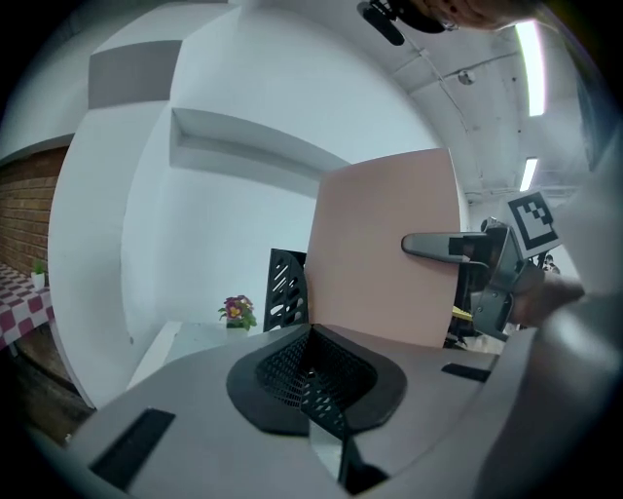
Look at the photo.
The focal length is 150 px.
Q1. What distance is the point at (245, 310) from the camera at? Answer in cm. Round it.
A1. around 38 cm

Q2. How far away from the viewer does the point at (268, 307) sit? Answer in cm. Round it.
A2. around 28 cm

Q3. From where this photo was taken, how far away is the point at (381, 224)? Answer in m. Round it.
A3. around 0.19 m

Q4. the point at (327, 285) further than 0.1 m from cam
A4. yep

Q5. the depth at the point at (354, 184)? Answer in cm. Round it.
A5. around 22 cm

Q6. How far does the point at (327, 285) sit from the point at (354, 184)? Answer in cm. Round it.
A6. around 17 cm

